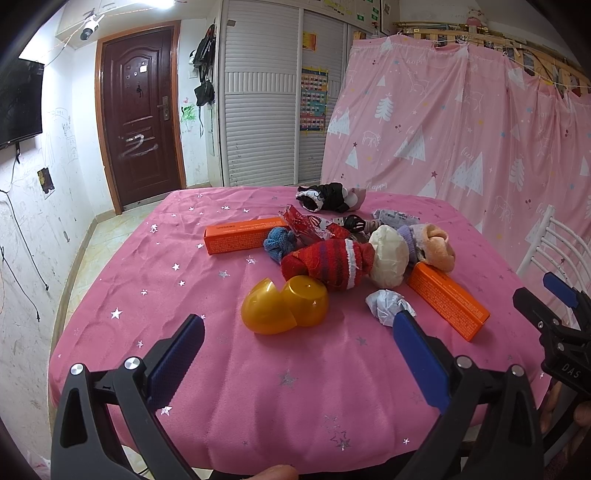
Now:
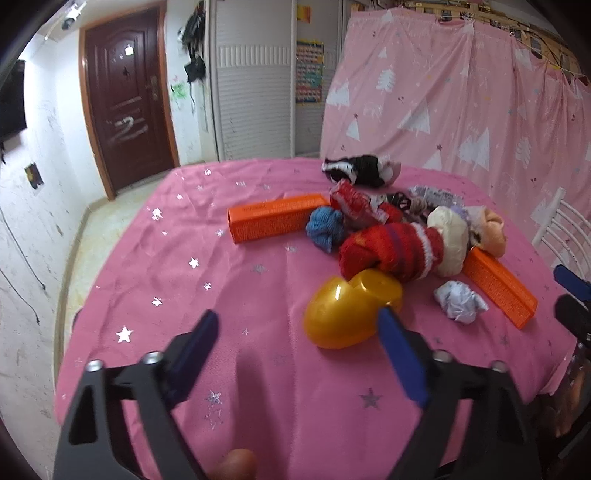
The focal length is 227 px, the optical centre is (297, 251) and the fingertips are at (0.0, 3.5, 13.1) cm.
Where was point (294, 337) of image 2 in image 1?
[237, 324]
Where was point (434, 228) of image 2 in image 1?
[370, 244]
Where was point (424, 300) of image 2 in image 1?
[358, 306]
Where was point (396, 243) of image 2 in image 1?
[323, 254]
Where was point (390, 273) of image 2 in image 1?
[317, 279]
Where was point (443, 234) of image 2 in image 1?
[377, 249]
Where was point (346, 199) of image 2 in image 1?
[291, 220]
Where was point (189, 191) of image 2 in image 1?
[182, 211]
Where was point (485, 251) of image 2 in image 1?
[431, 266]
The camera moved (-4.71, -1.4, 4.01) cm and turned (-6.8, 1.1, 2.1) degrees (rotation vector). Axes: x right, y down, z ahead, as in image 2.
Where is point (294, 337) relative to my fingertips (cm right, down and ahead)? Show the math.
Match in image 1: (237, 324)
Lens distortion: small
With the camera's turn undone = (237, 324) rotated by (6.8, -1.1, -2.1) degrees = (236, 298)
Shift in x = 236 - 294 = -58 px
Pixels from centre = 236 - 297 = -61 px
Depth = (focal length · move right - pixels from centre · move ahead) / shift = (227 · (-4.71) - (-61) · 4.01) / (-58) = (-1069.17 - (-244.61)) / (-58) = -824.56 / (-58) = 14.2 cm
Right of the camera ≈ -0.2 cm
Down from the camera ≈ 5.6 cm
Offset = (right, down, depth) - fingertips = (-0.2, 5.6, 14.2) - (0.0, 3.5, 13.1) = (-0.2, 2.1, 1.1) cm
Between the fingers? no
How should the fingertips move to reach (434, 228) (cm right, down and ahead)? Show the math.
Match in image 1: (370, 244)
Lens distortion: too large to triangulate
Depth by eye ≈ 14.9 cm
Right of the camera ≈ 10.4 cm
Down from the camera ≈ -1.8 cm
Offset = (right, down, depth) - fingertips = (10.4, -1.8, 14.9) - (0.0, 3.5, 13.1) = (10.4, -5.3, 1.8) cm
Between the fingers? no
